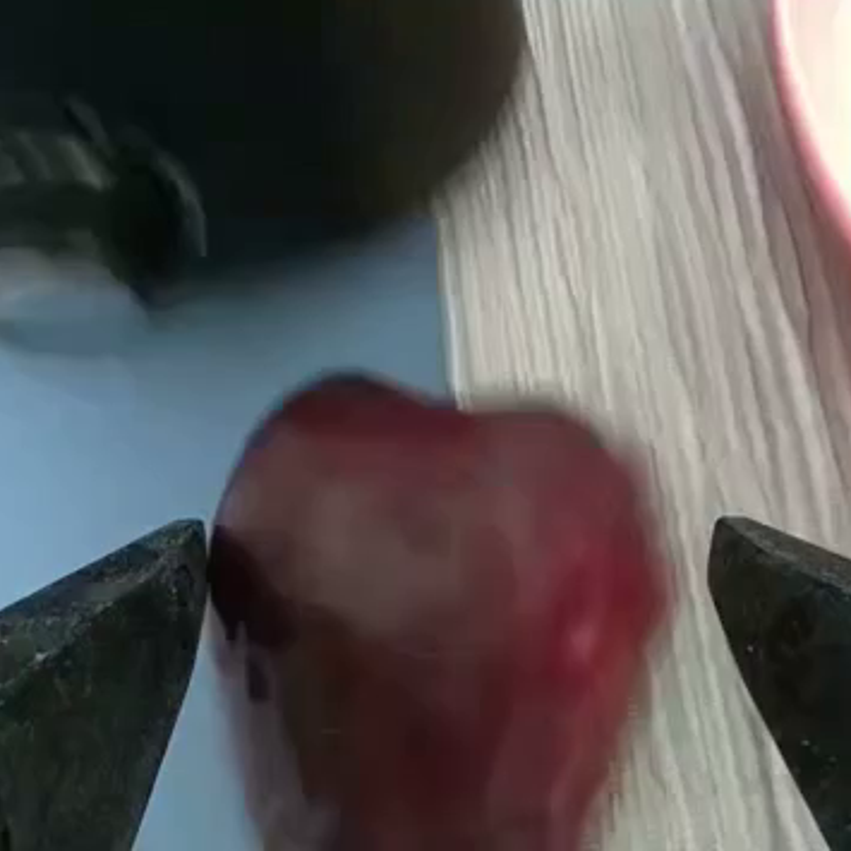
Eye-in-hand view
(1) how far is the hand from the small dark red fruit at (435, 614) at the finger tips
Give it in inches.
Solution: 0.8 in
